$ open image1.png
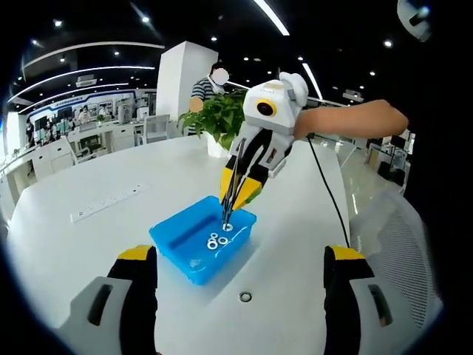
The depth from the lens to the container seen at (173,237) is 26.8 centimetres.
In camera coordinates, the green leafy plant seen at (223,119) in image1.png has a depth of 63.0 centimetres.
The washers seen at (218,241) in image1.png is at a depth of 28.2 centimetres.
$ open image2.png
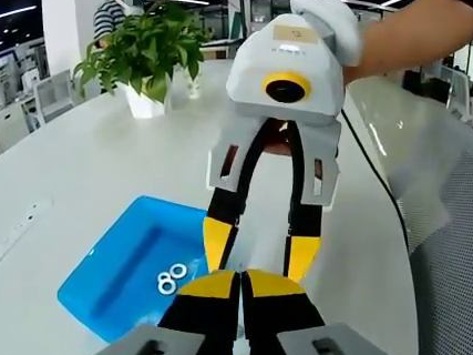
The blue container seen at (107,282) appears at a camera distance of 21.7 centimetres.
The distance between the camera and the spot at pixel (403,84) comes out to 383.3 centimetres.
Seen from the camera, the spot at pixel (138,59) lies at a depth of 49.5 centimetres.
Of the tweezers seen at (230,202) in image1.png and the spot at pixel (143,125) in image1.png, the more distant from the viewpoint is the spot at pixel (143,125) in image1.png.
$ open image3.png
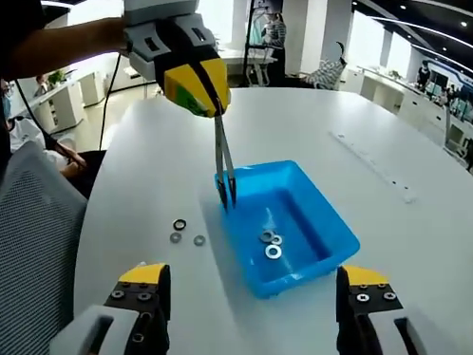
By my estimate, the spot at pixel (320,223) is 23.7 centimetres from the camera.
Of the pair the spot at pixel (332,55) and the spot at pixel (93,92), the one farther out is the spot at pixel (93,92).
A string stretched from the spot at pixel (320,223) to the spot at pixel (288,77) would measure 245.1 centimetres.
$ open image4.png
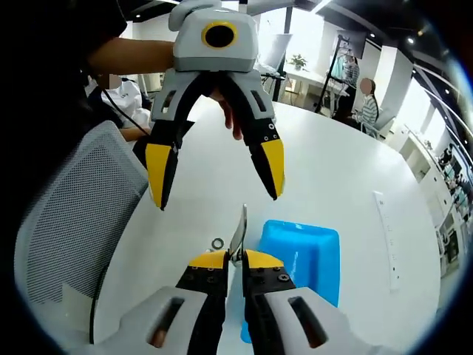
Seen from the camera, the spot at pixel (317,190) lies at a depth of 31.8 centimetres.
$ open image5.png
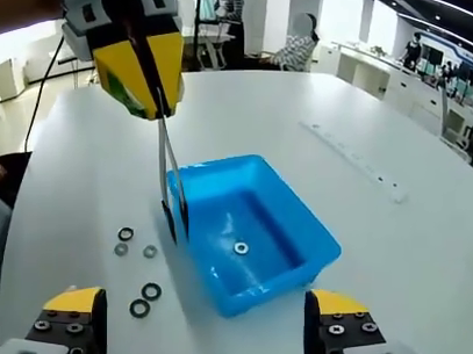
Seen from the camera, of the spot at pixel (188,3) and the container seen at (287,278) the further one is the spot at pixel (188,3).
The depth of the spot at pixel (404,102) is 197.8 centimetres.
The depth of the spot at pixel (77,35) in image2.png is 198.2 centimetres.
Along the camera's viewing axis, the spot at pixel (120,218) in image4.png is 23.7 centimetres out.
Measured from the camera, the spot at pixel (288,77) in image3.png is 223.6 centimetres away.
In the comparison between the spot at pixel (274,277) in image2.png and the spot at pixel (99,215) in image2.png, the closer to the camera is the spot at pixel (274,277) in image2.png.
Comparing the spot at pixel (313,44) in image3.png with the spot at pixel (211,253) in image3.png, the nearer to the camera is the spot at pixel (211,253) in image3.png.
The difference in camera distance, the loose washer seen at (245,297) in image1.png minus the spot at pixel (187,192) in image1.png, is -25.8 centimetres.
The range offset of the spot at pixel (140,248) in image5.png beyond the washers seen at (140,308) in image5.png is 5.4 centimetres.
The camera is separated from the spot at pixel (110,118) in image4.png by 57.2 centimetres.
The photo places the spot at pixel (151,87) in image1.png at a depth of 442.9 centimetres.
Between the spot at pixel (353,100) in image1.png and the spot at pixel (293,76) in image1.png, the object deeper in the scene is the spot at pixel (353,100) in image1.png.
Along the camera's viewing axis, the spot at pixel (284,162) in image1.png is 20.9 centimetres out.
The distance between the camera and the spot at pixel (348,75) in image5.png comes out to 284.6 centimetres.
